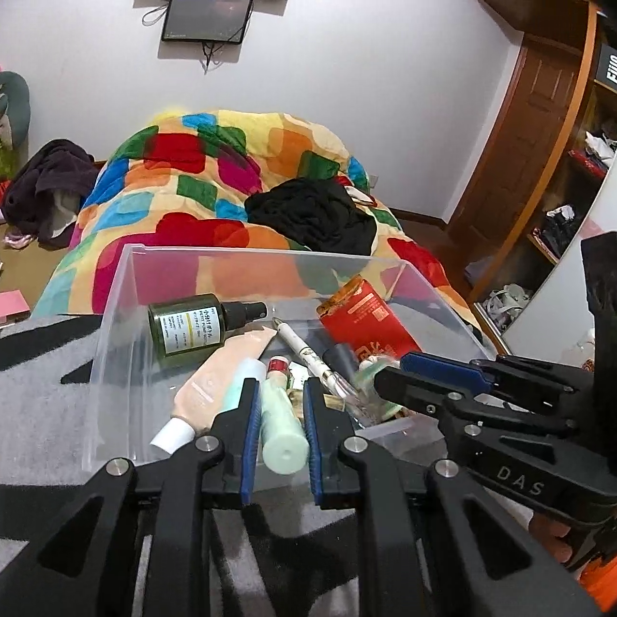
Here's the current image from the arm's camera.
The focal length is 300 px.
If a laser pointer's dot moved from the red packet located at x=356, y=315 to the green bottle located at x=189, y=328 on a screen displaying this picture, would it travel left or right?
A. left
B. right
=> A
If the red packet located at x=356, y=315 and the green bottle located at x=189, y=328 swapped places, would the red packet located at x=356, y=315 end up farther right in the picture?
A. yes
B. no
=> B
